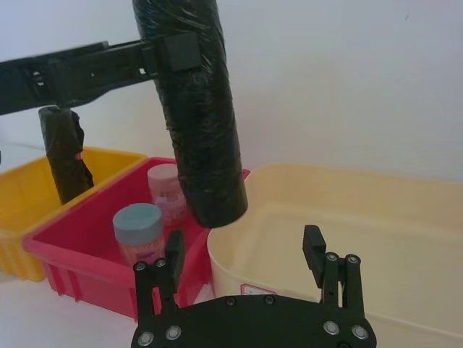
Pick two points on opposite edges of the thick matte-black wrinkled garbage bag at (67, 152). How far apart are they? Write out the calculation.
True size ≈ 4.9 cm
Opposite edges: (47, 157), (81, 150)
Apparent size = √((81 - 47)² + (157 - 150)²) = 35 px
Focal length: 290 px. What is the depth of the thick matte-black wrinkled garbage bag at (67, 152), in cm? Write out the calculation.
Depth = focal length × true size / apparent size = 290 × 4.9 / 35 = 40.6 cm
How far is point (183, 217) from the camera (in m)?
0.426
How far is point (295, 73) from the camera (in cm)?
43.8
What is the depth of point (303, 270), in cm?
35.0
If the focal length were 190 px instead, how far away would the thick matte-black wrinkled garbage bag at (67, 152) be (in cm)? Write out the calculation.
Depth = focal length × true size / apparent size = 190 × 4.9 / 35 = 26.6 cm
